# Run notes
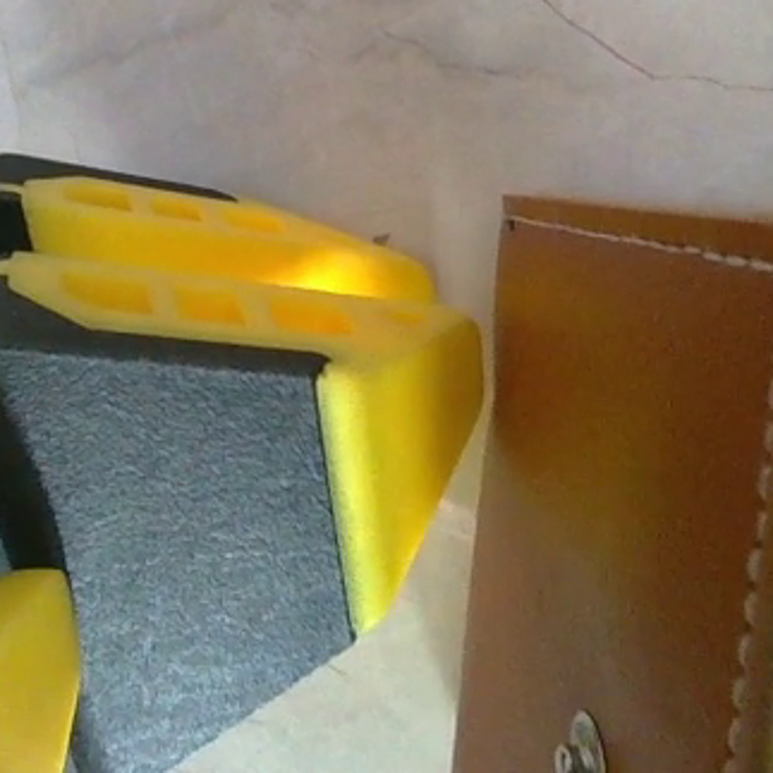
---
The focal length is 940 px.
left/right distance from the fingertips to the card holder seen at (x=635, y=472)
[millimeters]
22 to the right
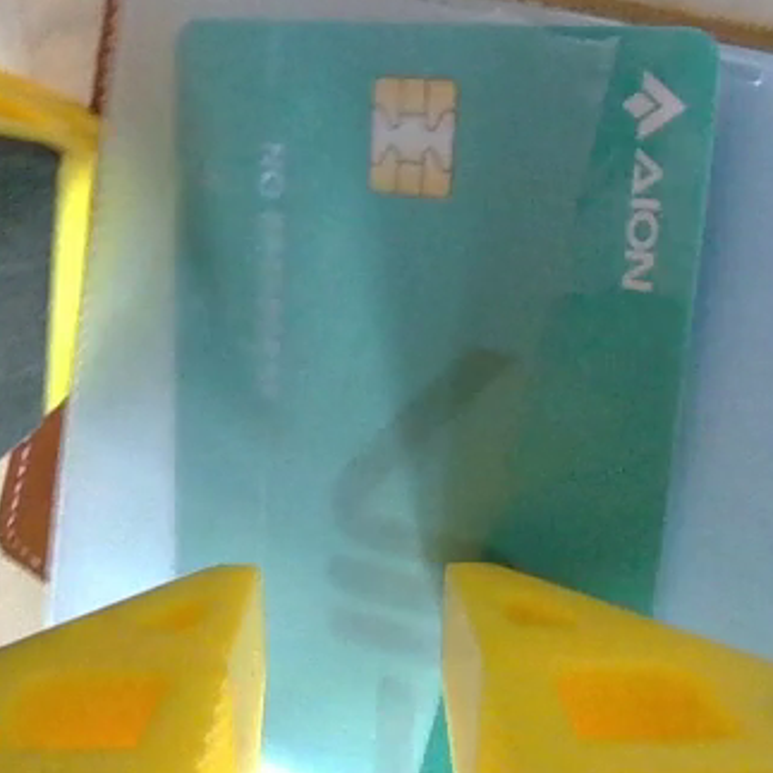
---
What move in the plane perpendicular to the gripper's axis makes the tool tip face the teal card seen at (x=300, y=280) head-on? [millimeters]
5 to the left and 27 up
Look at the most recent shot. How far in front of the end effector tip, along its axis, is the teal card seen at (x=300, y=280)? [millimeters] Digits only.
18
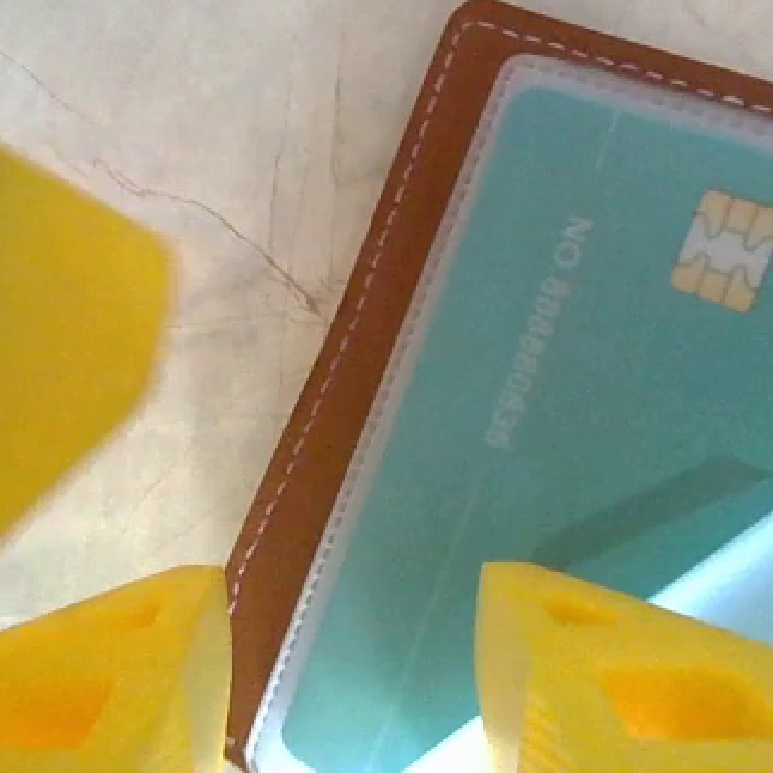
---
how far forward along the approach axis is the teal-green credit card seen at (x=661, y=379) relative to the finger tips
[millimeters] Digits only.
15
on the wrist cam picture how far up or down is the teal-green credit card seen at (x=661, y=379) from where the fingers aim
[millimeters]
18 up
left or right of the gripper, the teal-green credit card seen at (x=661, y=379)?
right
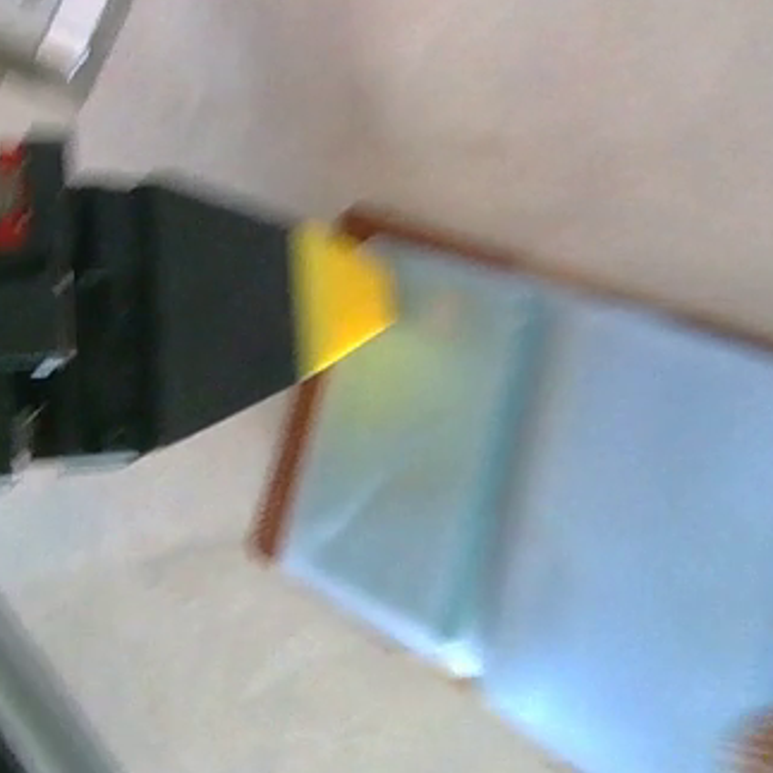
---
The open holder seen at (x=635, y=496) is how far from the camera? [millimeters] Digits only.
189
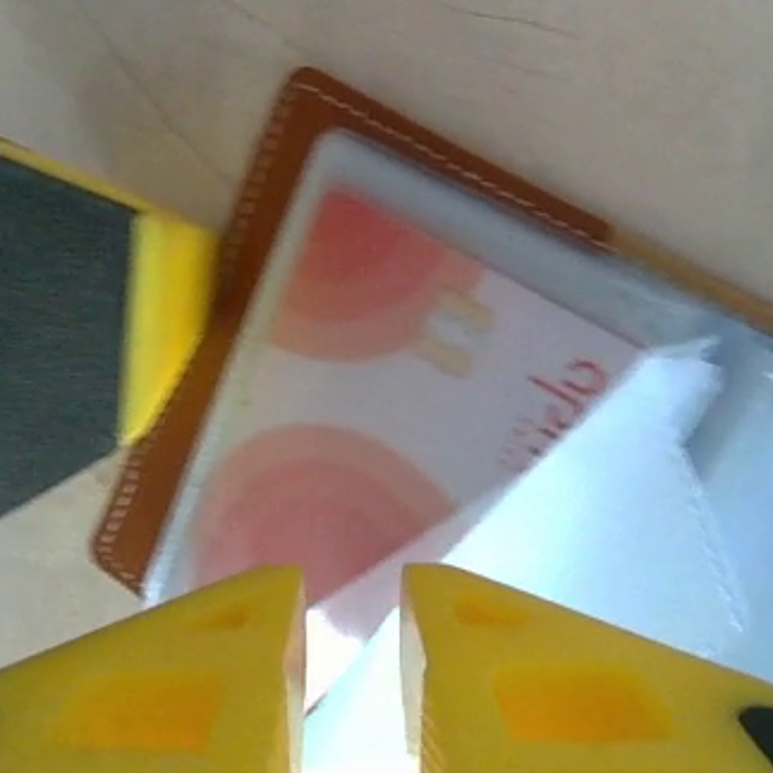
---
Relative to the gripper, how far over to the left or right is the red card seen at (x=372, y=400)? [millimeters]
4 to the right
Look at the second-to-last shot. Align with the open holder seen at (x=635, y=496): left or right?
right
